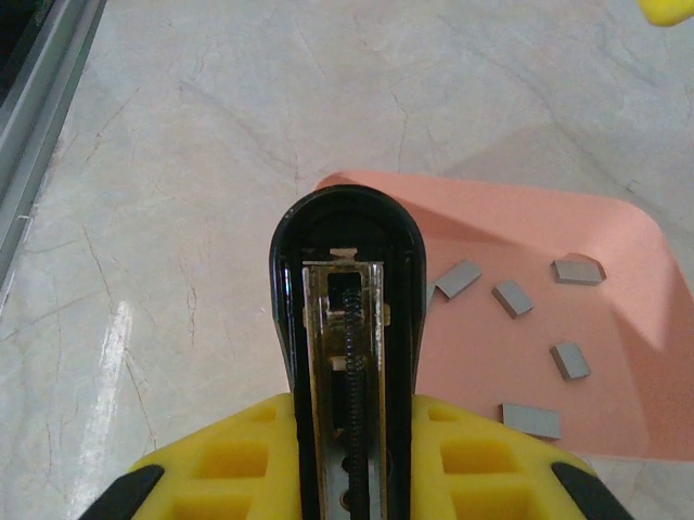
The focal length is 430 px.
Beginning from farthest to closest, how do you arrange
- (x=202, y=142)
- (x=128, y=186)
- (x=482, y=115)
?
(x=482, y=115), (x=202, y=142), (x=128, y=186)

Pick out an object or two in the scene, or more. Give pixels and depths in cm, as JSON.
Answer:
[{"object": "stapler", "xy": [347, 233], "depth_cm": 7.4}, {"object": "feed channel", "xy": [348, 325], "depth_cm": 7.2}, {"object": "tabletop", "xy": [217, 163], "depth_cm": 27.1}, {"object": "pink tray", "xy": [607, 233], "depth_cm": 23.7}]

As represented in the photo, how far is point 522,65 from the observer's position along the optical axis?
36.3 cm

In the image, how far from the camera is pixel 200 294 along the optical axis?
0.728 ft

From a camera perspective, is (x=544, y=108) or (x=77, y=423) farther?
(x=544, y=108)

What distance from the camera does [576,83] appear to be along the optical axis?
0.356m

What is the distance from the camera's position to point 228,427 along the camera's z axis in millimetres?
76

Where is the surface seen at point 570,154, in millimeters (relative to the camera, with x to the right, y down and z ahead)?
(166, -78, 307)

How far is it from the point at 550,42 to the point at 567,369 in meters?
0.320

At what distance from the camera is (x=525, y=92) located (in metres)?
0.343

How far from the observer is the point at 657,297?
21.1 centimetres

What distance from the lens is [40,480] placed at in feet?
0.563

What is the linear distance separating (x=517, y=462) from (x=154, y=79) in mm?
338

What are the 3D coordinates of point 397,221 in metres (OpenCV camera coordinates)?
(0.010, -0.007, 0.073)

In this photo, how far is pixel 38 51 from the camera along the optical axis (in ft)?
1.007

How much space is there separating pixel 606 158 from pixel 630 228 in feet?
0.349

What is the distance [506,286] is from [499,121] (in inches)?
5.84

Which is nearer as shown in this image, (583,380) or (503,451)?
(503,451)
